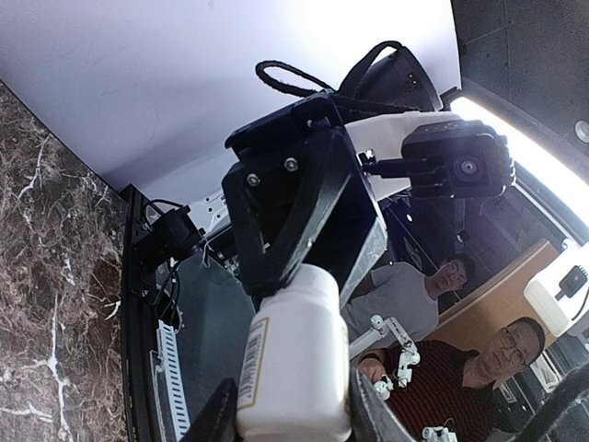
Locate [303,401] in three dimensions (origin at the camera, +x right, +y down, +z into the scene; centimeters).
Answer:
(0.4, 4.4, 6.9)

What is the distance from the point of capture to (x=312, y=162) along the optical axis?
13.5cm

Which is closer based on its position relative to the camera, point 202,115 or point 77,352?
point 77,352

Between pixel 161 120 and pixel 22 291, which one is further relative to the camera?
pixel 161 120

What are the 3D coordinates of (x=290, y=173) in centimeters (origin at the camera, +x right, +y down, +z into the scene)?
(0.2, -2.3, 14.7)

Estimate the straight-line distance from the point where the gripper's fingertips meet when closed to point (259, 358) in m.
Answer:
0.021

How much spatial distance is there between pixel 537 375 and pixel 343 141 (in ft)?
15.014

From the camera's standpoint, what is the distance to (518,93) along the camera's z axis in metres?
2.471

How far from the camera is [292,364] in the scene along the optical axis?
78 millimetres

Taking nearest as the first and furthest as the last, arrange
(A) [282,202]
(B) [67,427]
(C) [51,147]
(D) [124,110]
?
1. (A) [282,202]
2. (B) [67,427]
3. (C) [51,147]
4. (D) [124,110]

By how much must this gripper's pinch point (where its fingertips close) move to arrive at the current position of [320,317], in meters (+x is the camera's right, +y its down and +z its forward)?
(0.008, -0.025, 0.000)

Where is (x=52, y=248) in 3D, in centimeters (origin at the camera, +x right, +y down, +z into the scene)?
(-33.8, 3.7, 36.8)

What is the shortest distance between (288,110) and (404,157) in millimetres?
63

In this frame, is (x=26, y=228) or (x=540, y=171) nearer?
(x=26, y=228)

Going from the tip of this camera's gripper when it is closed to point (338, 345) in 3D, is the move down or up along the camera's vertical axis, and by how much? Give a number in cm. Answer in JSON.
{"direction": "up", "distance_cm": 1.7}

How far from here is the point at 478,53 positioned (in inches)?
92.70

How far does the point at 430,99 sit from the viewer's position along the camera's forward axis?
19.5 centimetres

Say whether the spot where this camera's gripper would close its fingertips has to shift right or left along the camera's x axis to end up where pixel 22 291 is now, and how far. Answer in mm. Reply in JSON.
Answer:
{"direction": "left", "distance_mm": 322}

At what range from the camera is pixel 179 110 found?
623 millimetres

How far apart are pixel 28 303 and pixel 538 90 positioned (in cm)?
353.3

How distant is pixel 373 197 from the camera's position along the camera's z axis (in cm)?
16.8

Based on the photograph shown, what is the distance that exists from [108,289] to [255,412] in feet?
1.536

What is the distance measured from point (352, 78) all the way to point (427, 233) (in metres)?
5.494

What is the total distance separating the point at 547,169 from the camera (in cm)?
45.5

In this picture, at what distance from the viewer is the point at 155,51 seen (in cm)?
51.9

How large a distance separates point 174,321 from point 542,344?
1124mm

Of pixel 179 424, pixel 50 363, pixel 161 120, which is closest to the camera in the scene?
pixel 50 363
